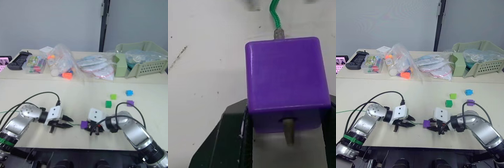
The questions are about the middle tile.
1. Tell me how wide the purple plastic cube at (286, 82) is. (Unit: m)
approx. 0.028 m
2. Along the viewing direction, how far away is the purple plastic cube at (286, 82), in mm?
approx. 82 mm
